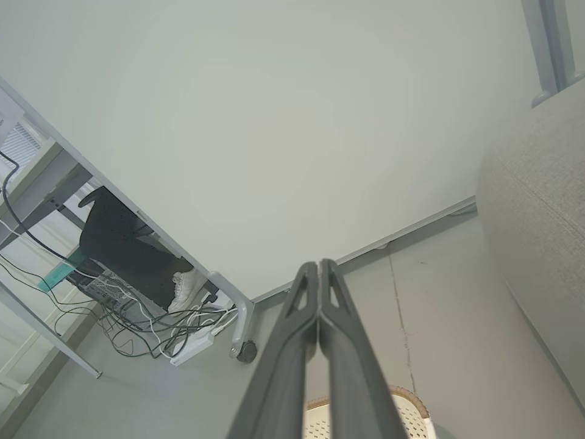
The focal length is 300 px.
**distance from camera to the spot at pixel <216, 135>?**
73.5 centimeters

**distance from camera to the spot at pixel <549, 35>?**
56.4 centimeters

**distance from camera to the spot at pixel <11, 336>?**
204.3 centimeters

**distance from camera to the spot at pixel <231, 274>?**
97.3 centimeters

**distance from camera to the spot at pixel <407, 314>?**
69.2 centimeters

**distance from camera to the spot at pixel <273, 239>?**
88.3 centimeters

